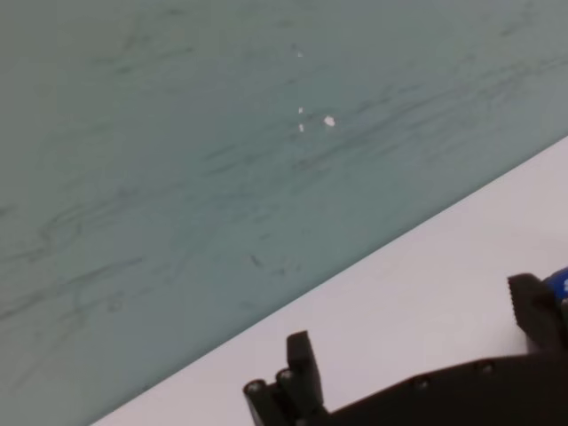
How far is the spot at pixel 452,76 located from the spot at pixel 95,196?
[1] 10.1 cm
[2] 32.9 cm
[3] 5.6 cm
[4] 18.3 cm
2
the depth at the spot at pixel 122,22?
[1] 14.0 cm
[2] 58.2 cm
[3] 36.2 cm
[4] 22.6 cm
3
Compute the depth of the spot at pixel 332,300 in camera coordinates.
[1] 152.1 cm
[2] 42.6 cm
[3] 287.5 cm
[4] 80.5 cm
2
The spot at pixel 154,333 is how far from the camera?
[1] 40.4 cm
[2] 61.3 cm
1
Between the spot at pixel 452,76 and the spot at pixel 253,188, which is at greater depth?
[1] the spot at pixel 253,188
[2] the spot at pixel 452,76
2
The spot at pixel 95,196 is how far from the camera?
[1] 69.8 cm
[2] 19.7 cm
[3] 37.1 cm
3
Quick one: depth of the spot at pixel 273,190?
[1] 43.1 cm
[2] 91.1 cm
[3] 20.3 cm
1
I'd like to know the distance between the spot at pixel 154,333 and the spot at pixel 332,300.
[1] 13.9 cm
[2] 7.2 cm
1
